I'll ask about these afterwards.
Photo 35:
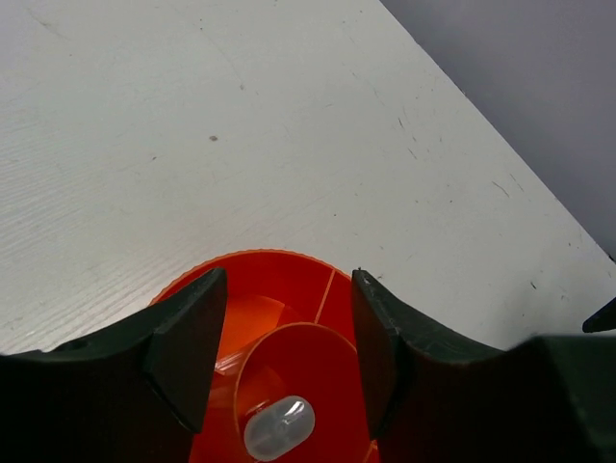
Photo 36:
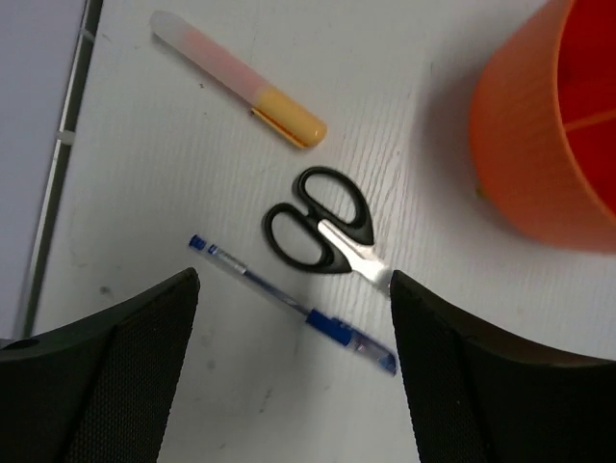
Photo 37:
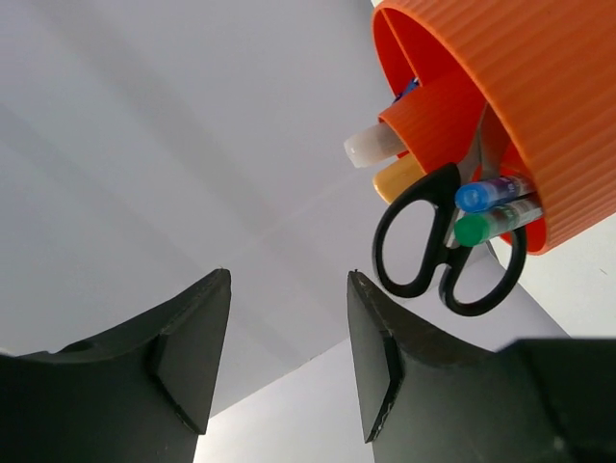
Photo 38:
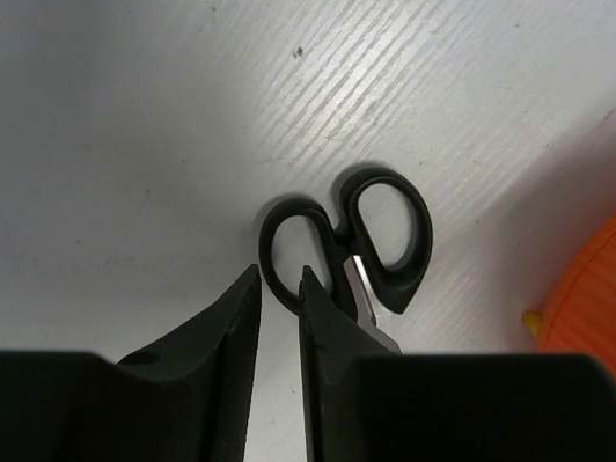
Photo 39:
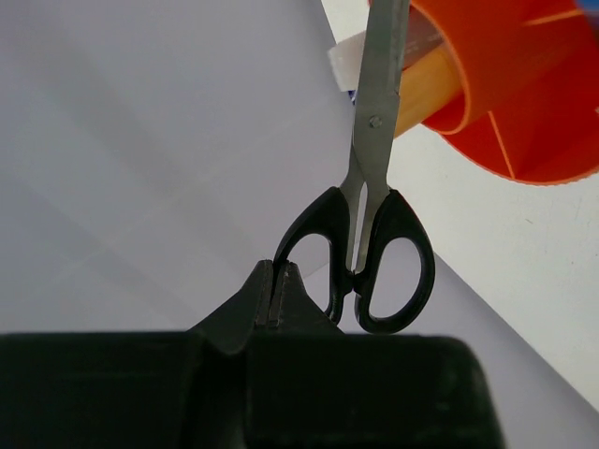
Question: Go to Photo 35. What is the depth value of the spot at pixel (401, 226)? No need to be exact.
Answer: Somewhere near 374mm.

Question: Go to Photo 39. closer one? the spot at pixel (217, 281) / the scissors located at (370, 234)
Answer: the scissors located at (370, 234)

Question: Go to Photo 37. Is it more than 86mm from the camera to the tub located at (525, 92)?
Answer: Yep

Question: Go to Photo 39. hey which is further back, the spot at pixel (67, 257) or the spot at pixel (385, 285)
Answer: It would be the spot at pixel (385, 285).

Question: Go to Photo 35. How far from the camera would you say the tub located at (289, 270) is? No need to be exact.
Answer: It's 207mm away.

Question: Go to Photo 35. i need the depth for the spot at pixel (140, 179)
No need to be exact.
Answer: 283mm from the camera.

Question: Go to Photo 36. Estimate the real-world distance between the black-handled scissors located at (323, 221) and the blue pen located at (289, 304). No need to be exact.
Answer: ~54mm

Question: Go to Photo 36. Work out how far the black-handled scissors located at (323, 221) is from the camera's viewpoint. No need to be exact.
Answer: I'd estimate 230mm.

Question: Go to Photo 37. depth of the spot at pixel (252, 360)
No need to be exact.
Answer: I'd say 928mm.

